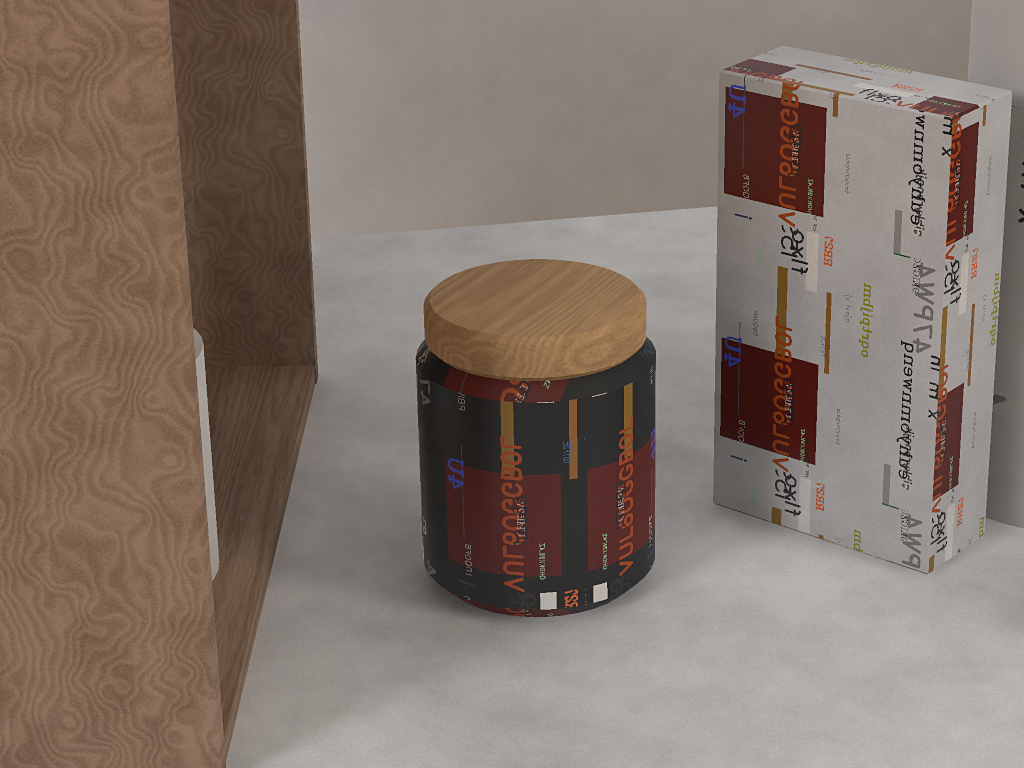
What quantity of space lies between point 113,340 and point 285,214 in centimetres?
29.8

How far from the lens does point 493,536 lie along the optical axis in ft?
2.650

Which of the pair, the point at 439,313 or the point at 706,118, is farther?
the point at 706,118

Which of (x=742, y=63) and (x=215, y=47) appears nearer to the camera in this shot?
(x=742, y=63)

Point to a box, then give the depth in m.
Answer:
(858, 301), 0.826 m

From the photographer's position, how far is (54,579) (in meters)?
0.710

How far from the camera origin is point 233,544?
2.812ft

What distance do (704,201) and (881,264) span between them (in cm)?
61.2

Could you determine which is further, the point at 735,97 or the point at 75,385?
the point at 735,97

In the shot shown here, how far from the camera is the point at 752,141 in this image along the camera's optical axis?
0.833m

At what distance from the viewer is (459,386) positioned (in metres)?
0.795

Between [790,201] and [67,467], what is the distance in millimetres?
266

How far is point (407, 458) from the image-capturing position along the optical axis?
0.936 m

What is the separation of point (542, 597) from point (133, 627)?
153 millimetres

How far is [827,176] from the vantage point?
0.818 meters

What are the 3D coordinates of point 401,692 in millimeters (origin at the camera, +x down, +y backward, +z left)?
(95, -781, 34)

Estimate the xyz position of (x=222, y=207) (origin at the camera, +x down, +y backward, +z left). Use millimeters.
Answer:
(-68, -972, 111)

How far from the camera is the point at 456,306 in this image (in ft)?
2.647
